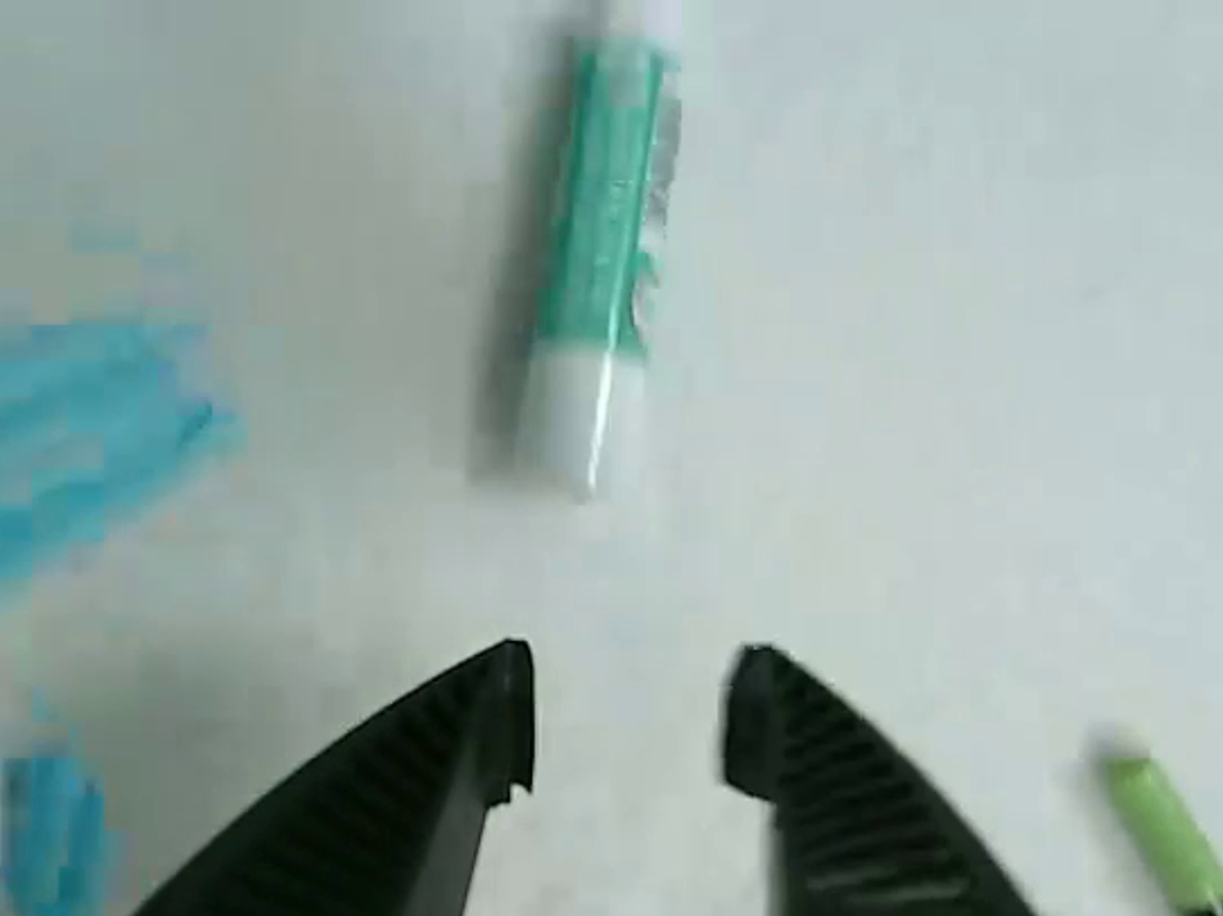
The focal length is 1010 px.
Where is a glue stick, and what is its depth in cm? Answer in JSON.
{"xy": [610, 204], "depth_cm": 18.8}
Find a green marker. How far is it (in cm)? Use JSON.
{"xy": [1176, 851], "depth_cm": 18.8}
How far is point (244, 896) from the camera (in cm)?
9.0
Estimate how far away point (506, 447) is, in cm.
19.1
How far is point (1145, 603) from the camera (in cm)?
19.5
